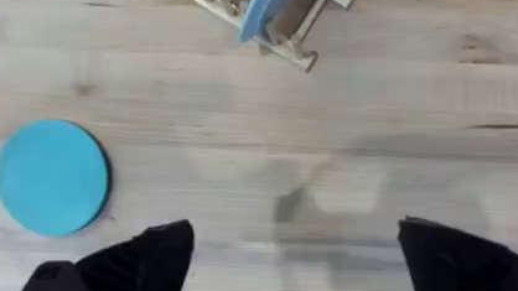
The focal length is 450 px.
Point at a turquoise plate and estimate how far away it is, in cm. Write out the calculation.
Location: (53, 177)
Endpoints: (53, 120), (53, 235)
Size in the image = 235 - 120 = 115 px
True size ≈ 11.5 cm
Depth = focal length · true size / size in the image = 450 · 11.5 / 115 = 45.0 cm
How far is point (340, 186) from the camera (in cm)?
43.9
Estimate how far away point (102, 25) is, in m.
0.45
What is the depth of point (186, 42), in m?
0.44
